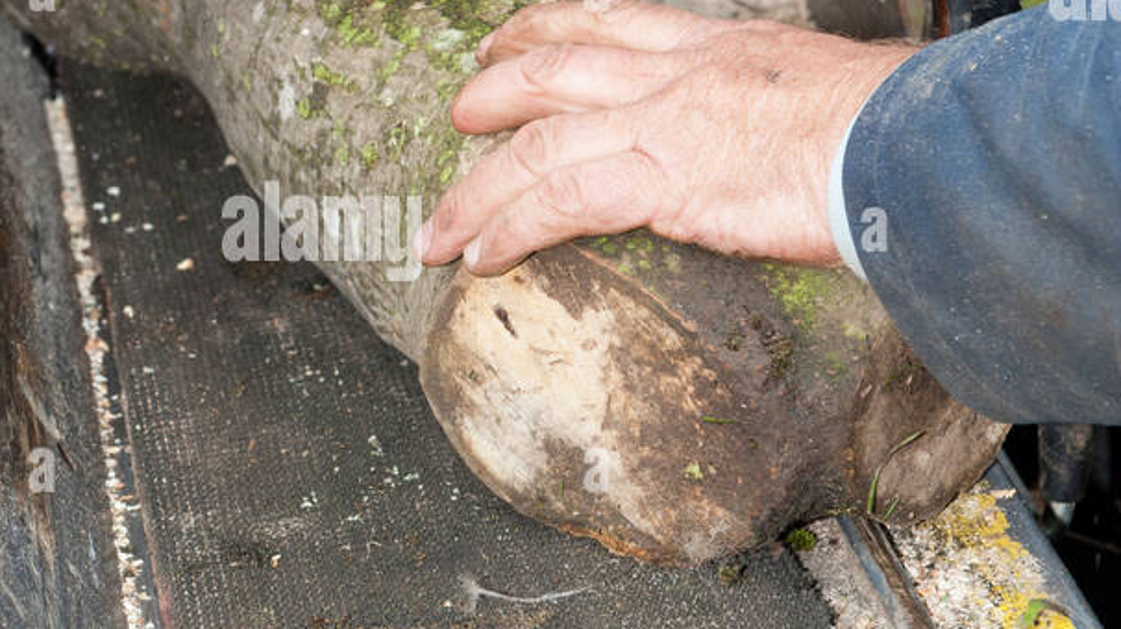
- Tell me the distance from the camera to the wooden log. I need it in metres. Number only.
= 1.52
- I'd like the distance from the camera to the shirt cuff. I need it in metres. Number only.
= 1.30
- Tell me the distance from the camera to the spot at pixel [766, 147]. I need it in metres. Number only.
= 1.32
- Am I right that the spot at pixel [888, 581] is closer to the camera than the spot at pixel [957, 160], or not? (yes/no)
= No.
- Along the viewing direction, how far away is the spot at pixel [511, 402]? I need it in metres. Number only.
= 1.40
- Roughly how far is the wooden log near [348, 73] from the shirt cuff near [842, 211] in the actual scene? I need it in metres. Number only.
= 0.30
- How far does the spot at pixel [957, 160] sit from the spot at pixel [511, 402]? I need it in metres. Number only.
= 0.24
